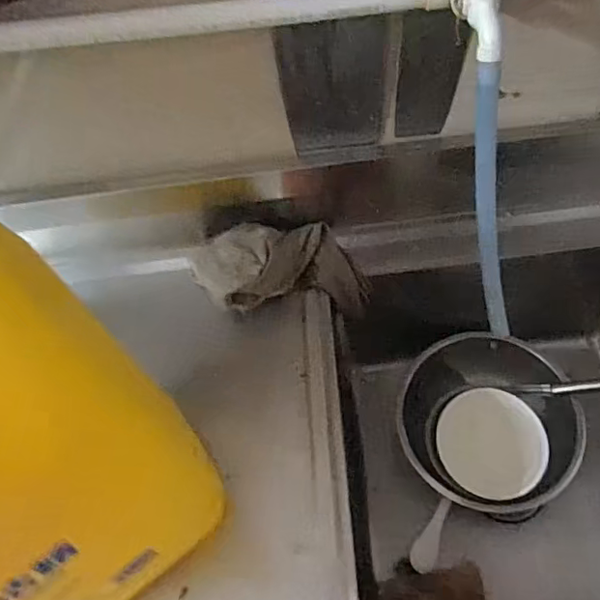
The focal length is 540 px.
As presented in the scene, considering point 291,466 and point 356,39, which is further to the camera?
point 291,466

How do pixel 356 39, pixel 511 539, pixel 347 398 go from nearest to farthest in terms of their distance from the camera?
pixel 356 39 < pixel 511 539 < pixel 347 398

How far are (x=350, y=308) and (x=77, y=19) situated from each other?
44.4 centimetres

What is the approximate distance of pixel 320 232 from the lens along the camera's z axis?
0.738 m

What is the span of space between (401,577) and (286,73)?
2.273 ft

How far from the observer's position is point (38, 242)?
33.35 inches

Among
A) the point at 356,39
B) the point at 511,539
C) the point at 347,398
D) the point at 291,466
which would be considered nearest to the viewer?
the point at 356,39

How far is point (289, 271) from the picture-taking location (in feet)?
2.380

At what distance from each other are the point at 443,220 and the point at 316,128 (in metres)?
0.244

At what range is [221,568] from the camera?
580mm

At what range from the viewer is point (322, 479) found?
0.609 metres

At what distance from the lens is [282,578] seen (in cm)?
56.4

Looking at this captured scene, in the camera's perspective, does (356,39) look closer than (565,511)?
Yes

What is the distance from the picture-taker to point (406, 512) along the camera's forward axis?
0.827 metres

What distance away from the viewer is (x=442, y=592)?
0.765 meters

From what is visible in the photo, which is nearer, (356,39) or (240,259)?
(356,39)

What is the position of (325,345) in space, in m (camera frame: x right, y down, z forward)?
(0.034, 0.056, 0.693)

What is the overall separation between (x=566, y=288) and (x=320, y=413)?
0.550 metres

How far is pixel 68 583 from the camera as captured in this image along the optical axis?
1.447ft

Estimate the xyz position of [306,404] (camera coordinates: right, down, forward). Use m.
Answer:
(0.011, 0.126, 0.669)

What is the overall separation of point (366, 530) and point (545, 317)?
0.489 m

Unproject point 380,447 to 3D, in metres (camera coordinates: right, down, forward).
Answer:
(0.132, 0.236, 0.875)

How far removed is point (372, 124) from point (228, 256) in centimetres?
24.5
